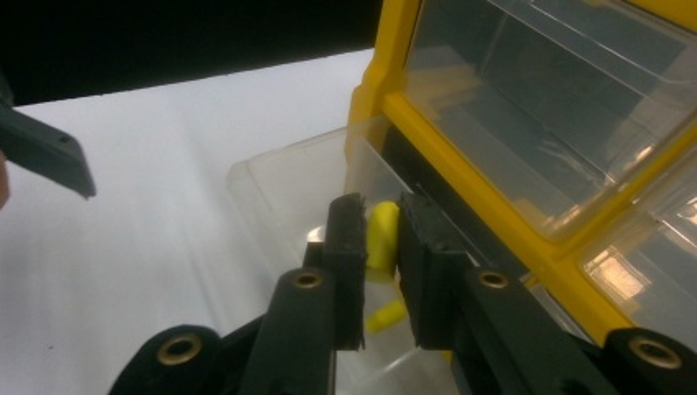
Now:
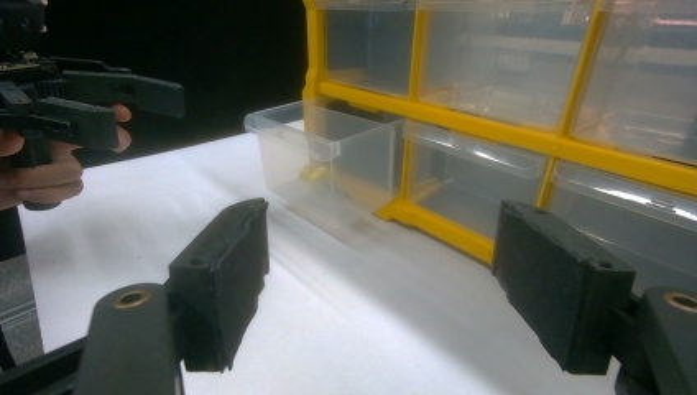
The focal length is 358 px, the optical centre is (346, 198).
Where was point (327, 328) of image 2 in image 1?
out of view
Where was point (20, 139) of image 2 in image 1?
out of view
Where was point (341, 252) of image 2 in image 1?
out of view
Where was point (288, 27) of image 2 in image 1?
out of view
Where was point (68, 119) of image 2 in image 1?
out of view
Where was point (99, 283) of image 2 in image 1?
out of view
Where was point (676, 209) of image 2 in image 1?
out of view
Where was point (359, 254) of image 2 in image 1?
out of view
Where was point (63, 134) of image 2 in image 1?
out of view
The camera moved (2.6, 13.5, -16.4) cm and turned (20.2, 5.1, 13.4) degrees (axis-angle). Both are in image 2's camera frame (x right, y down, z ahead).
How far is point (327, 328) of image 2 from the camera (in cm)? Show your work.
In image 1: out of view, so can't triangulate
Estimated depth ≈ 24.2 cm
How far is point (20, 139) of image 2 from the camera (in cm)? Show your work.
In image 1: out of view, so can't triangulate
Estimated depth ≈ 23.2 cm
